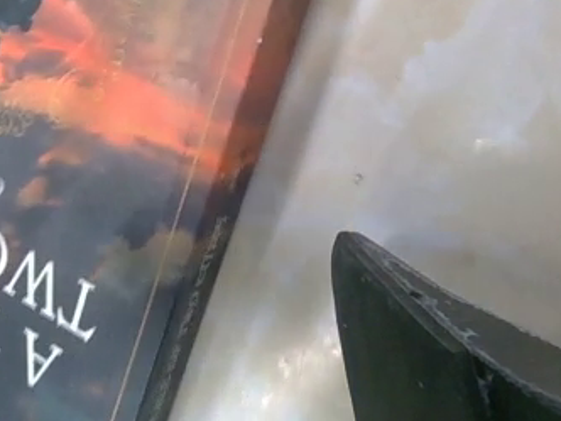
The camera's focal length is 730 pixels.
- The point at 541,181 or the point at 320,413: which one is nearer the camera?
A. the point at 320,413
B. the point at 541,181
- B. the point at 541,181
- distance from camera to the point at 223,198?
A. 3.3 inches
B. 6.3 inches
- B. 6.3 inches
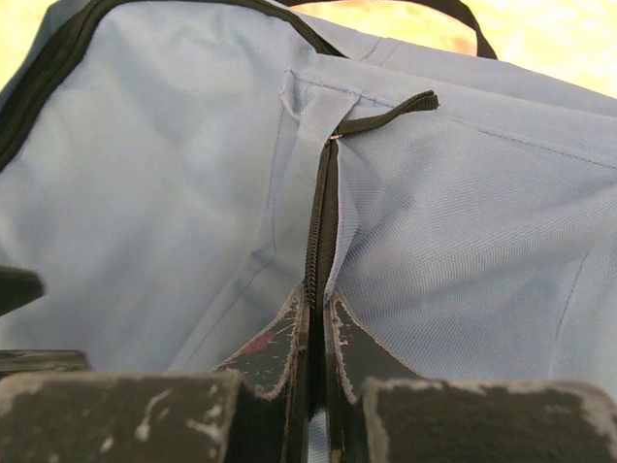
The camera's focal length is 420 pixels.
- The point at 444,295 or the point at 108,224: which one is nearer the camera?
A. the point at 108,224
B. the point at 444,295
- B. the point at 444,295
- distance from camera to the point at 441,233?
A. 4.2 inches
B. 8.5 inches
- B. 8.5 inches
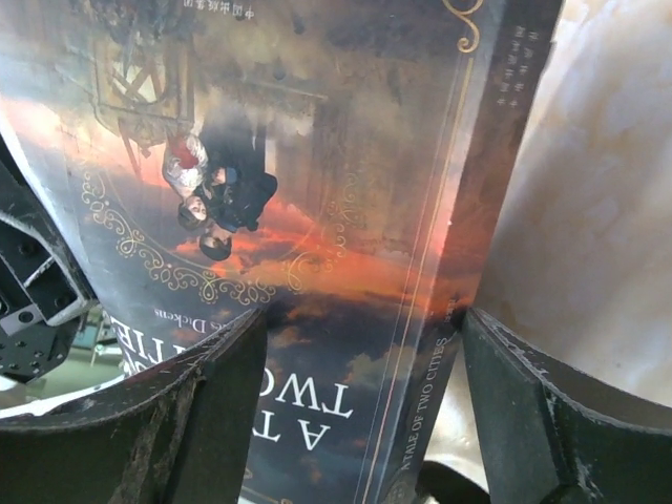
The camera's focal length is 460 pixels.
- The point at 529,294 or the point at 534,358: which one is nearer the camera?
A. the point at 529,294
B. the point at 534,358
- B. the point at 534,358
- distance from camera to the point at 412,226?
A. 4.9 inches
B. 9.4 inches
- A. 4.9 inches
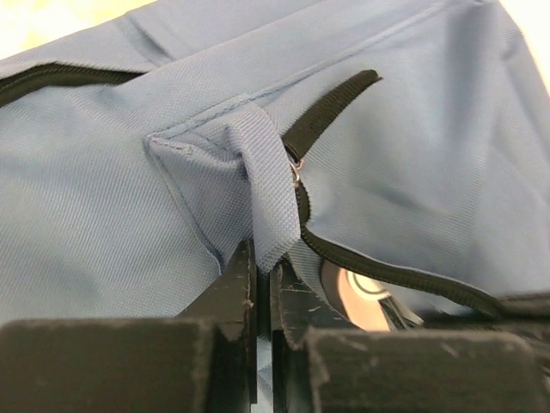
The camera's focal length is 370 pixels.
- The point at 193,206 or the point at 453,321: which one is nearer the camera?
A. the point at 193,206
B. the point at 453,321
- B. the point at 453,321
- distance from camera to the point at 400,277?
A. 5.9 inches
B. 2.7 inches
C. 12.7 inches
- A. 5.9 inches
